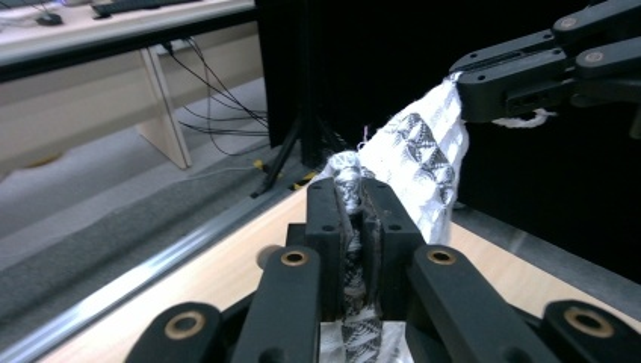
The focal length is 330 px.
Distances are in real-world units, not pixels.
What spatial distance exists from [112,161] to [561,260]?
83.30 inches

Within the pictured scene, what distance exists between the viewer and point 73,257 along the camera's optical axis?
1.29 meters

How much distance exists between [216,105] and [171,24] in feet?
4.21

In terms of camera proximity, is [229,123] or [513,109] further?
[229,123]

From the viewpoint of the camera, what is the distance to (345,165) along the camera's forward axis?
0.13 meters

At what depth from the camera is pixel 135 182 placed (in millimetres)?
1650

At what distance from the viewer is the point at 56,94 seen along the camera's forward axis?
1196 mm

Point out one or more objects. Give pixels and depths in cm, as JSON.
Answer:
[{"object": "cloth", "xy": [422, 162], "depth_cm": 12.9}]

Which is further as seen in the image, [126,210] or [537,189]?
[126,210]

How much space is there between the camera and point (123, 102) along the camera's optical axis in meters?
1.38

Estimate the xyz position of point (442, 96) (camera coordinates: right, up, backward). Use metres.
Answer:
(0.052, 0.037, -0.140)

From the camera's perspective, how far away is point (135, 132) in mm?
2033

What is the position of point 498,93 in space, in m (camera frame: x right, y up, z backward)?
(0.075, 0.037, -0.137)

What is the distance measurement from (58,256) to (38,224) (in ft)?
0.85

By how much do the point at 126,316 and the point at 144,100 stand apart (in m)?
1.26

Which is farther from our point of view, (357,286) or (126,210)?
(126,210)

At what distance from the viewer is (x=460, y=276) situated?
0.06m

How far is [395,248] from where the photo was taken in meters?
0.08
